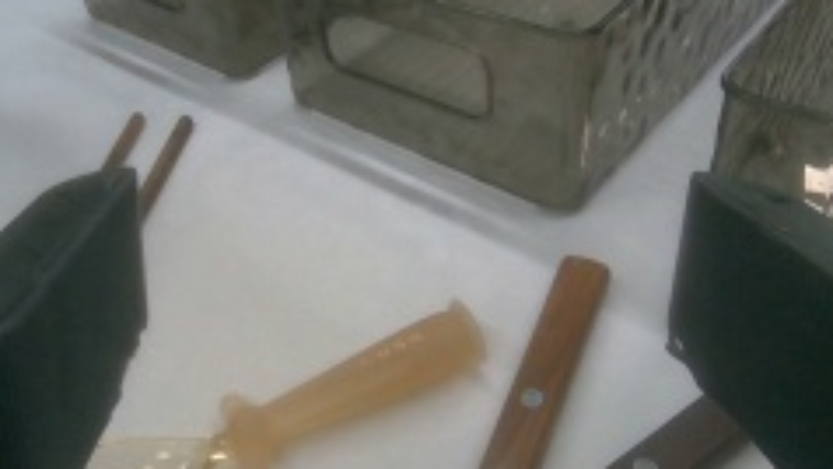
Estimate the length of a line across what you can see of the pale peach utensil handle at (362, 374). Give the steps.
True size: about 8.2 cm
Edges: (225, 448), (472, 316)
Size in pixels = sqrt((472 - 225)^2 + (448 - 316)^2) = 280 px
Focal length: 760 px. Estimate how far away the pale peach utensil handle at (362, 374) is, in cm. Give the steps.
Distance = focal length * true size / size in pixels = 760 * 8.2 / 280 = 22.3 cm
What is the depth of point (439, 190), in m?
0.303
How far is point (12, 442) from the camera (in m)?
0.066
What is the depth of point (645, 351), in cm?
23.2
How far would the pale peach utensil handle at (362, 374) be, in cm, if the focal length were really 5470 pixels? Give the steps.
Distance = focal length * true size / size in pixels = 5470 * 8.2 / 280 = 160.2 cm
